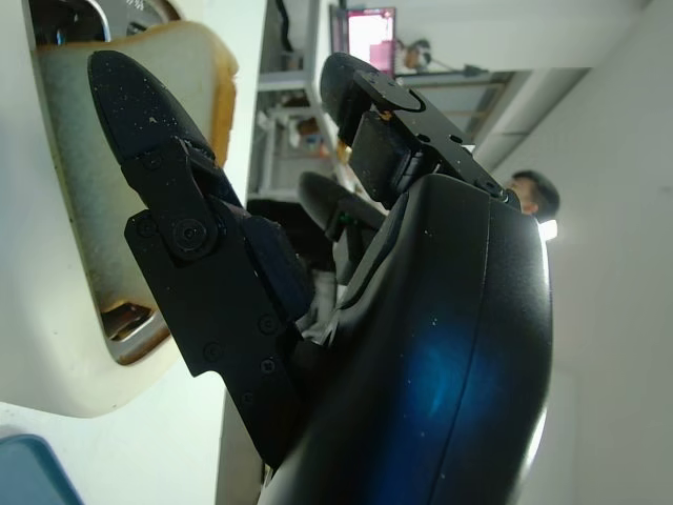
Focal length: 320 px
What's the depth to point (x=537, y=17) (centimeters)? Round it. About 218 centimeters.
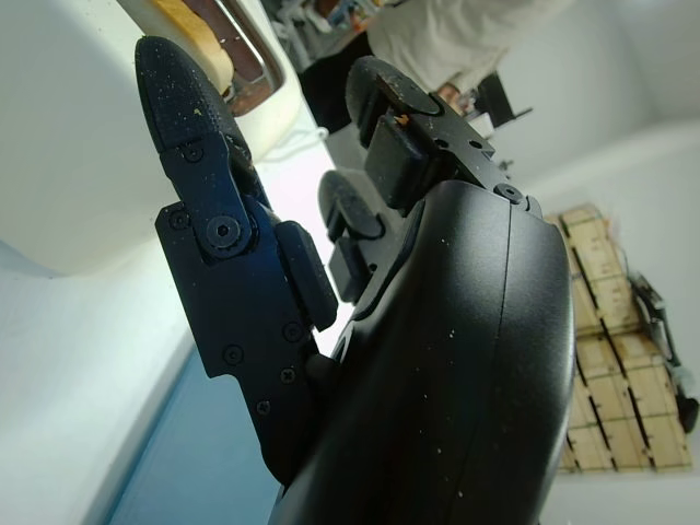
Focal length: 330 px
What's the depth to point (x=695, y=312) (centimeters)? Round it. About 254 centimeters.
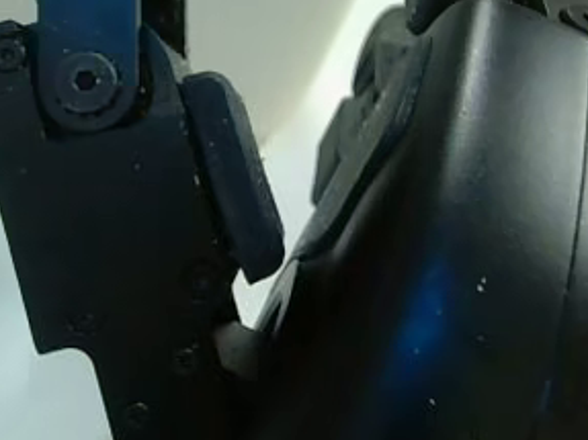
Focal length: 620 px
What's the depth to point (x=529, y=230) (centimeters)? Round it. About 7 centimeters.
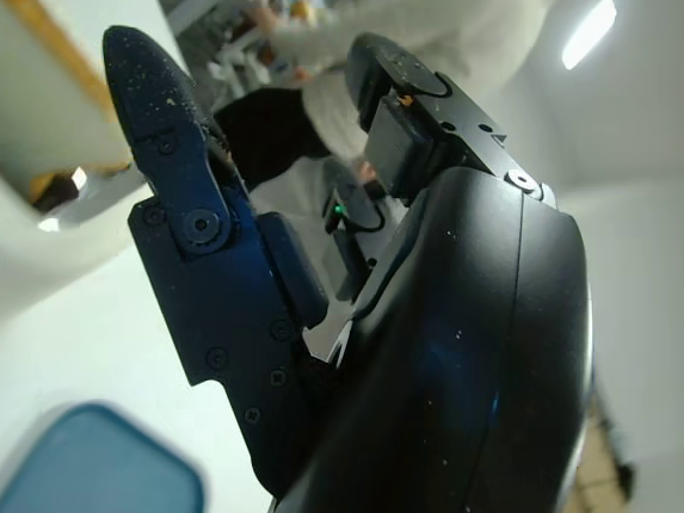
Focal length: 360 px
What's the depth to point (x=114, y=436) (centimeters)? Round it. About 27 centimeters.
